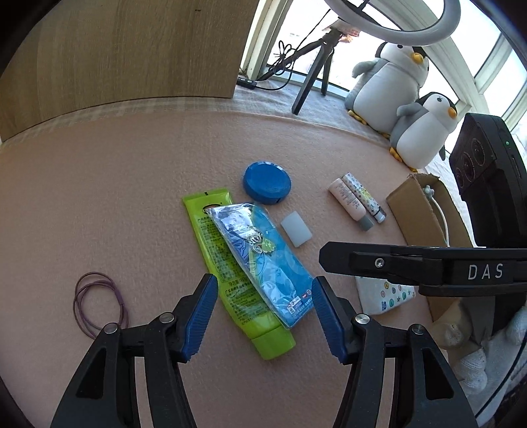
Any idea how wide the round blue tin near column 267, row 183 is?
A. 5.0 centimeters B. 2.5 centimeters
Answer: A. 5.0 centimeters
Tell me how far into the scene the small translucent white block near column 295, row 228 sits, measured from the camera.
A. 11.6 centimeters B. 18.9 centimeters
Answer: B. 18.9 centimeters
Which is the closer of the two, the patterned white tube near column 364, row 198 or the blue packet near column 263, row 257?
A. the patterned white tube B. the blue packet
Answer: B. the blue packet
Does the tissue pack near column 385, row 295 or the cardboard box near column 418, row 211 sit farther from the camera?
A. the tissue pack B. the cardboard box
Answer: B. the cardboard box
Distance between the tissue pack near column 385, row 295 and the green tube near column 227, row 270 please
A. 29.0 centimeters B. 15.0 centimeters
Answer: B. 15.0 centimeters
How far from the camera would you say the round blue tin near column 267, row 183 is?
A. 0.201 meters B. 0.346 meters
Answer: A. 0.201 meters
